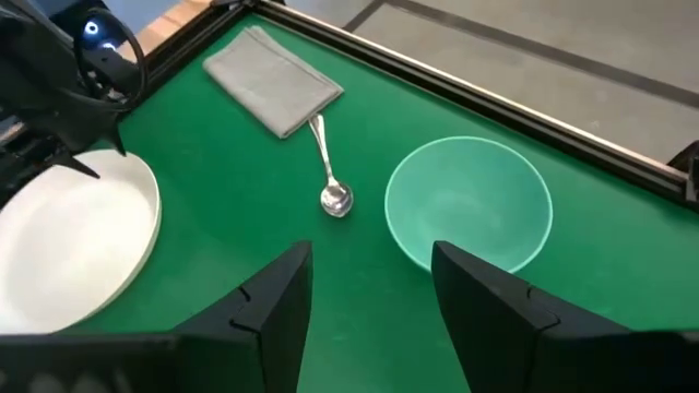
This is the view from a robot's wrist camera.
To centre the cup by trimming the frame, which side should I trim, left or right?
Left
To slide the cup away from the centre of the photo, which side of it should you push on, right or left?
Left
